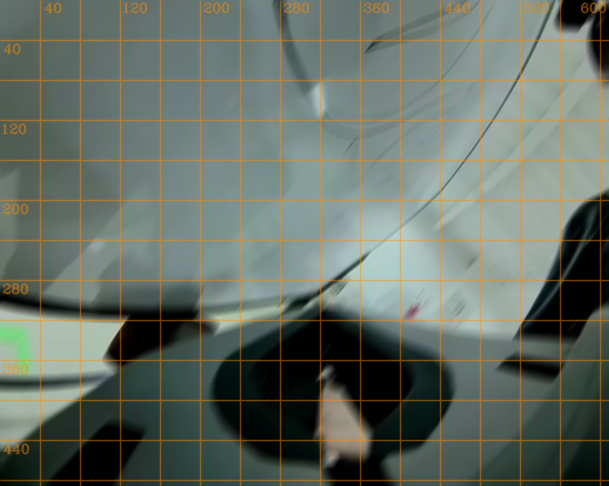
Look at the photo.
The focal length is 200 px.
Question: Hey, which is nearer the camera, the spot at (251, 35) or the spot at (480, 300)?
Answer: The spot at (251, 35) is the nearer one.

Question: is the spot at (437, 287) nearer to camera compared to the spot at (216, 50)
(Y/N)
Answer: N

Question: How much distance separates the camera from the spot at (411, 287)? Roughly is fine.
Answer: Depth: 294 cm.

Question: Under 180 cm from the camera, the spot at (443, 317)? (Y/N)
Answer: N

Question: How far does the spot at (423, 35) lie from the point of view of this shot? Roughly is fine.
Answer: About 8 cm from the camera.

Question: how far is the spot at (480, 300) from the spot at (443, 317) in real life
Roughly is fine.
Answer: I'd say 72 cm.

